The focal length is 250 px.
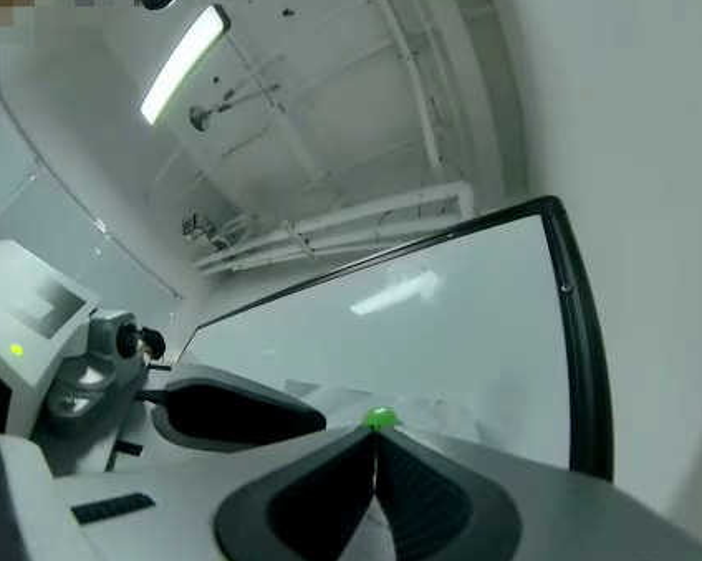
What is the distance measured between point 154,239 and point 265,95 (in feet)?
7.54

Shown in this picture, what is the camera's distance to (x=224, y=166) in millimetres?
2784

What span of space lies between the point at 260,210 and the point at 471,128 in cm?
255.3

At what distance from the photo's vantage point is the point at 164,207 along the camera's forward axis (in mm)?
2888

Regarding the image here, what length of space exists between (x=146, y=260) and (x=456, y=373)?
144.56 inches

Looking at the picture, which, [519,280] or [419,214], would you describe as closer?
[519,280]

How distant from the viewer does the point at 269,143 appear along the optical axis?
238.4 centimetres

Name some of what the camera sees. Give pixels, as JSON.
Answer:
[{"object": "lit ceiling tube light", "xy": [182, 63]}]

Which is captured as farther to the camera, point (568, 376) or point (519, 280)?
point (519, 280)

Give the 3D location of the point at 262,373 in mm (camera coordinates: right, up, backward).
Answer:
(-122, -123, -316)

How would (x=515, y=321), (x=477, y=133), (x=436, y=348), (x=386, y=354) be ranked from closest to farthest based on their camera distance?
(x=515, y=321)
(x=436, y=348)
(x=386, y=354)
(x=477, y=133)

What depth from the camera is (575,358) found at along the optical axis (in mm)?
96

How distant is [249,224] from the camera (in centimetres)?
273.7

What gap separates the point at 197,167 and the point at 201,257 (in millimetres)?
1199

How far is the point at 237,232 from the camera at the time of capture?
111.27 inches

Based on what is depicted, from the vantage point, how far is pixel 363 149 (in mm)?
2129

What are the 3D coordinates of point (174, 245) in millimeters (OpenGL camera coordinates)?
(-2333, 503, -3001)

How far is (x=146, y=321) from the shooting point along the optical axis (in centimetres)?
259.2
